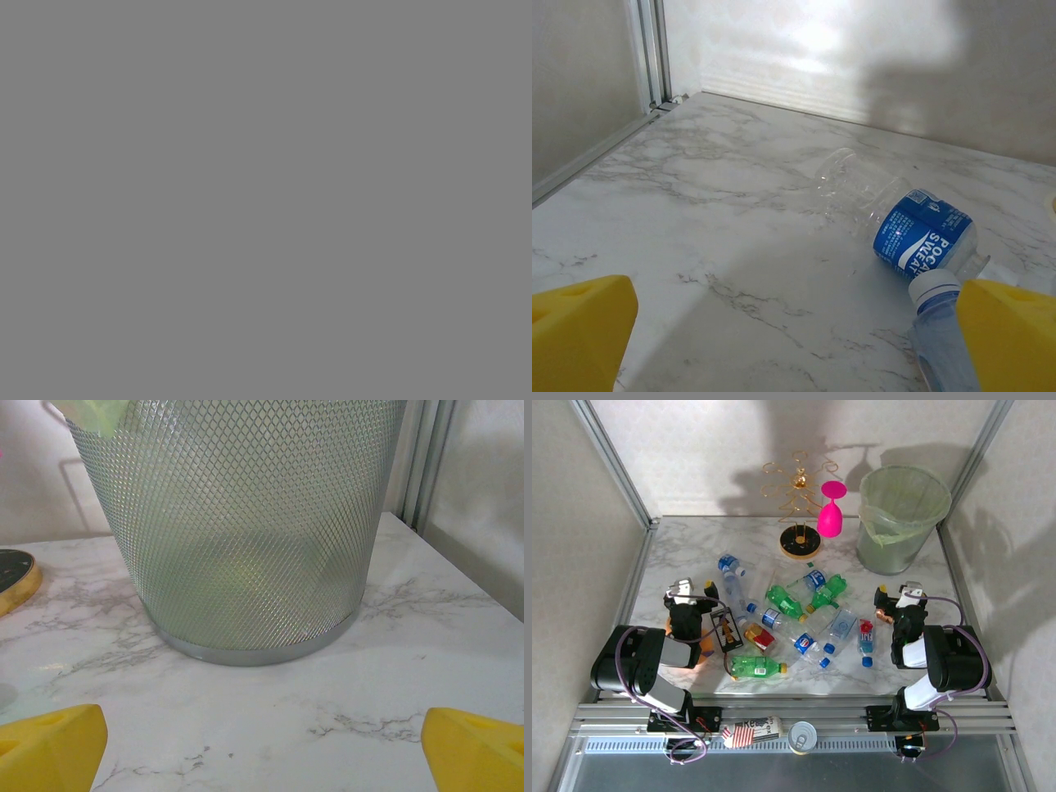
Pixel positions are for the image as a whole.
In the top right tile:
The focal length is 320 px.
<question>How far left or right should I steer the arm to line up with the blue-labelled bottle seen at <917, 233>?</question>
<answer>Right: 0.082m.</answer>
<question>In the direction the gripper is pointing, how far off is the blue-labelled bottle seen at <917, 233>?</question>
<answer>0.110m.</answer>
